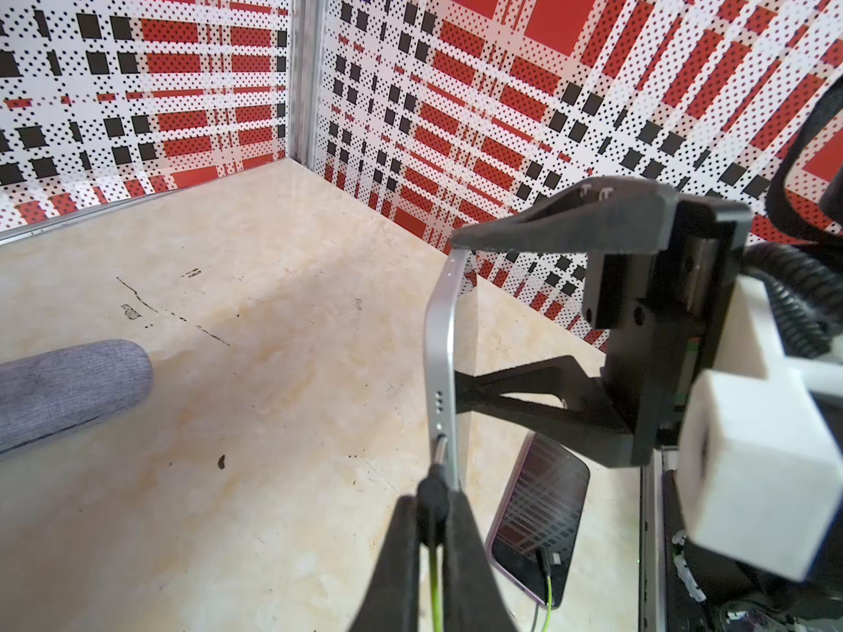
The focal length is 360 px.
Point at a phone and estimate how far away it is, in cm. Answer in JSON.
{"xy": [537, 519], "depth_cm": 34.4}
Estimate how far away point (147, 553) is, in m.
0.248
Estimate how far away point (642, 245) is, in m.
0.126
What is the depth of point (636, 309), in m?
0.155
